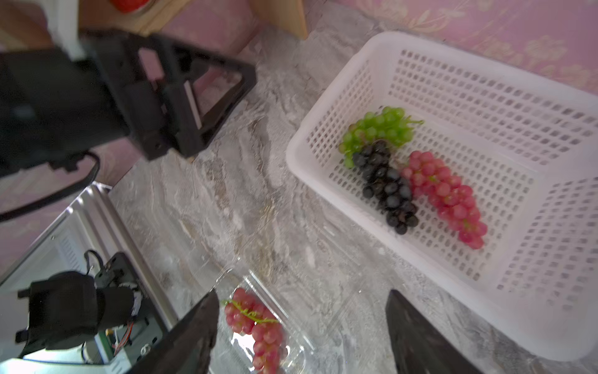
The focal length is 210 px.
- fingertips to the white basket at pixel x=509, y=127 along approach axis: 0.24 m
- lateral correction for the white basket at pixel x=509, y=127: right
